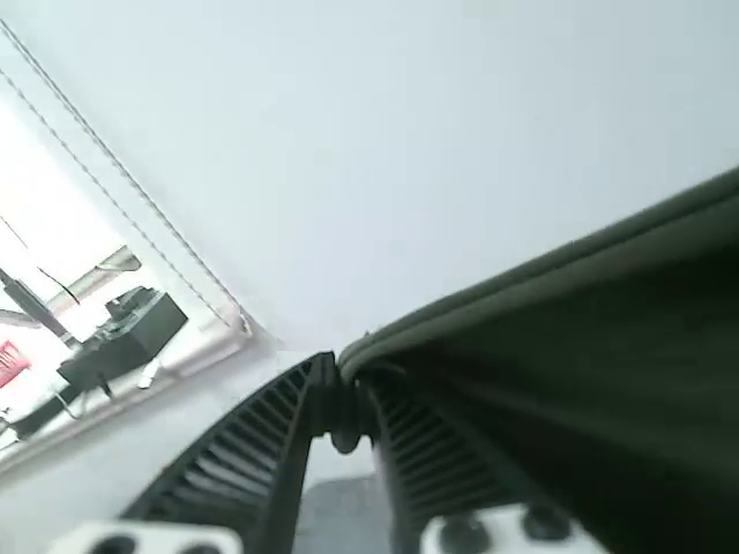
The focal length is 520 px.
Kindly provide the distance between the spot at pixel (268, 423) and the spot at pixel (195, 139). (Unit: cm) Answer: 39.6 cm
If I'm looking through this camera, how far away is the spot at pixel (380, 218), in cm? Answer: 45.2 cm
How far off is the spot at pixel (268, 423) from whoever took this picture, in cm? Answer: 10.2 cm
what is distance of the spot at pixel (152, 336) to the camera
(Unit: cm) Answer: 57.7 cm
